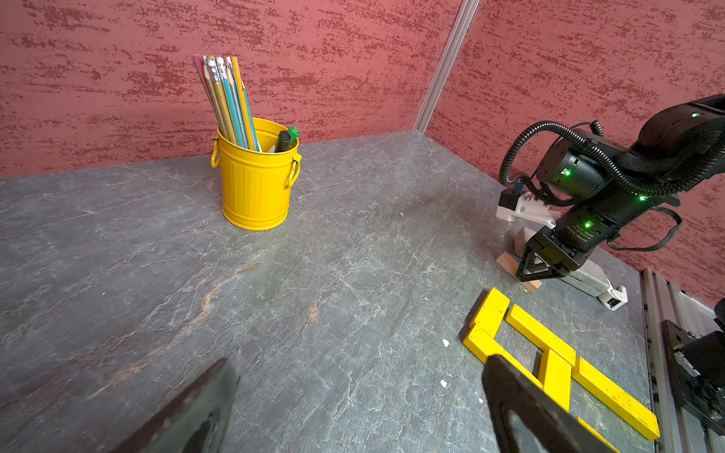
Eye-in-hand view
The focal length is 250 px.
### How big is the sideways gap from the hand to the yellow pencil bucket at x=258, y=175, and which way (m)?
left: 0.12 m

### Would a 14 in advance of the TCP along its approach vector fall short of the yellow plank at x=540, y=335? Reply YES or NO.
NO

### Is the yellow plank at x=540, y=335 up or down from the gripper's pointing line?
down

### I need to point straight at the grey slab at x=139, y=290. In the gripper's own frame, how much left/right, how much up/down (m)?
left: 0.23 m, down: 0.09 m

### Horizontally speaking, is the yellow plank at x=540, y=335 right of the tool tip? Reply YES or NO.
YES

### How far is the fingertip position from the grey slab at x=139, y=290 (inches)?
11 in

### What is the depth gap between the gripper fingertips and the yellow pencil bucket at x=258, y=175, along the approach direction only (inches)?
9 in

